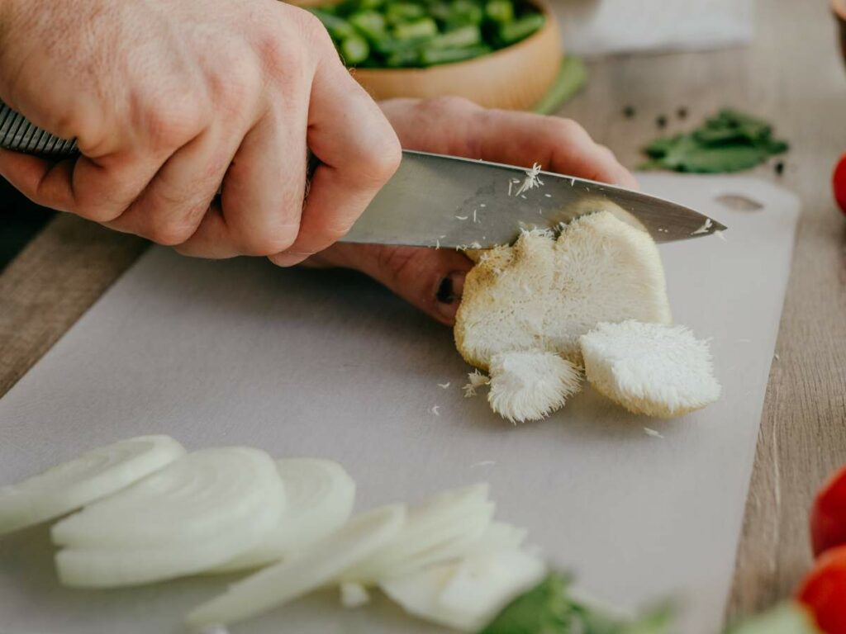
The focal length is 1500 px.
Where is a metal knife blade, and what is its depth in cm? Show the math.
Position in the image: (501, 207)
Edge pixels: (373, 201), (724, 227)
Size in the image = √((724 − 373)² + (227 − 201)²) = 352 px
Real size ≈ 14.4 cm
Depth = focal length × real size / size in the image = 1500 × 14.4 / 352 = 61.4 cm
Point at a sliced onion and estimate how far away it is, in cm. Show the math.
Position in the image: (181, 503)
Edge pixels: (53, 538), (278, 474)
Size in the image = √((278 − 53)² + (538 − 474)²) = 234 px
Real size ≈ 7.9 cm
Depth = focal length × real size / size in the image = 1500 × 7.9 / 234 = 50.6 cm
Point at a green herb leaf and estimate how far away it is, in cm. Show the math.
Position in the image: (716, 145)
Edge pixels: (647, 155), (784, 142)
Size in the image = √((784 − 647)² + (155 − 142)²) = 138 px
Real size ≈ 7.3 cm
Depth = focal length × real size / size in the image = 1500 × 7.3 / 138 = 79.3 cm
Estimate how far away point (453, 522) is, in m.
0.50
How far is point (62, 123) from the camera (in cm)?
52.1
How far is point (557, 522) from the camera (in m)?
0.53
